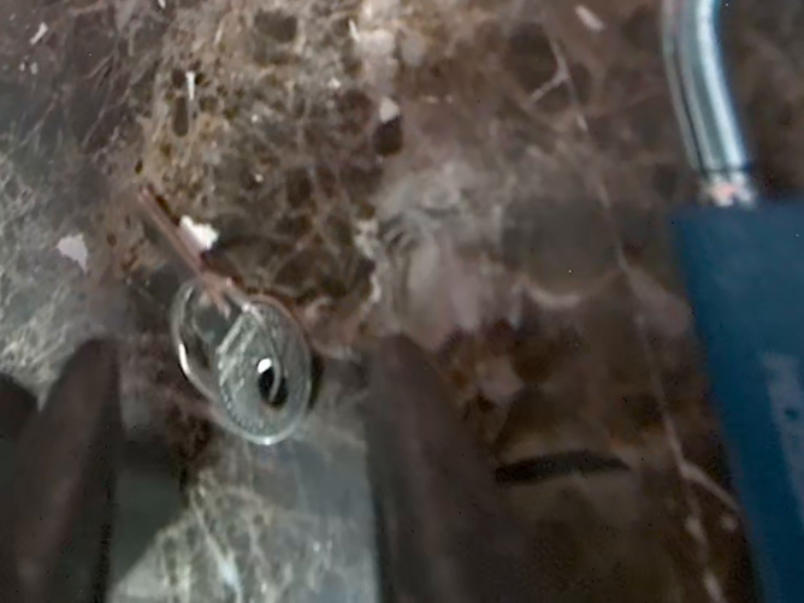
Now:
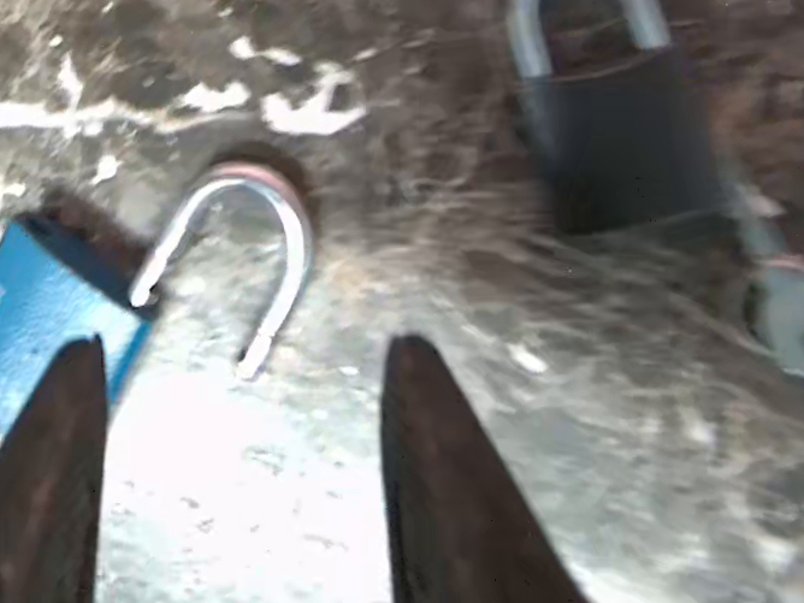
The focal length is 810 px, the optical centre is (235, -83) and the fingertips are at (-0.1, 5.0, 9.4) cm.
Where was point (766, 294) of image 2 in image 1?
[213, 347]
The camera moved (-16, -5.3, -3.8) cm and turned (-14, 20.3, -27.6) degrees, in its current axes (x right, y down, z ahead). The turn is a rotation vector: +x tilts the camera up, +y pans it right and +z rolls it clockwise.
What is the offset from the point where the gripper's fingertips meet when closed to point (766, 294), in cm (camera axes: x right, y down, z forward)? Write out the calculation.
Match in image 1: (213, 347)
Lens distortion: small
Corrected for the turn = (213, 347) rotated by (14, -20.3, 27.6) degrees = (-226, 29)
Shift in x = -226 − 766 = -992 px
Pixels from centre = -226 − 235 = -461 px
Depth = (focal length × move right − pixels from centre × move ahead) ÷ shift = (810 × (-16) − (-461) × (-3.8)) ÷ (-992) = (-12960 − 1751.8) ÷ (-992) = -14711.8 ÷ (-992) = 14.8 cm
Right of the camera ≈ 9.7 cm
Down from the camera ≈ 6.5 cm
From the fingertips = (right, down, depth) − fingertips = (9.7, 6.5, 14.8) − (-0.1, 5.0, 9.4) = (9.8, 1.5, 5.4) cm
Would closing now pinch that exact spot? no
